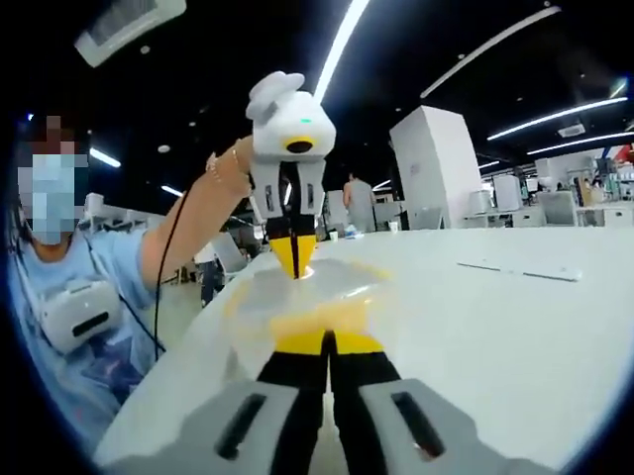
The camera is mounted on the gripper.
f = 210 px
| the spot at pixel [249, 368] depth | 0.17 m |
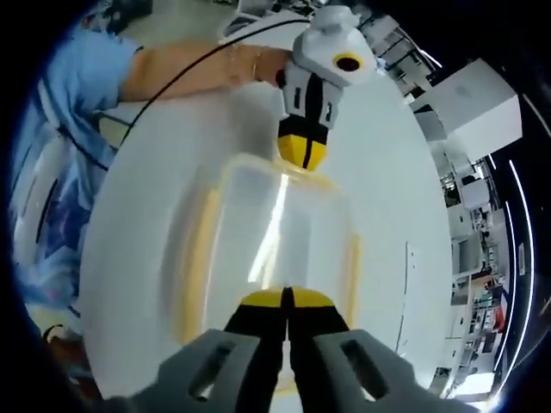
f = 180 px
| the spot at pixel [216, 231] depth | 0.19 m |
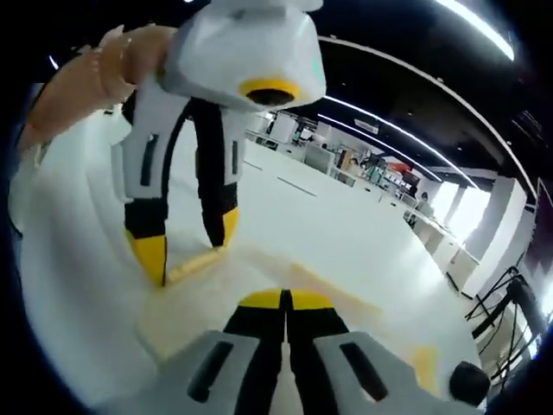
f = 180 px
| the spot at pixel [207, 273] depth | 0.13 m |
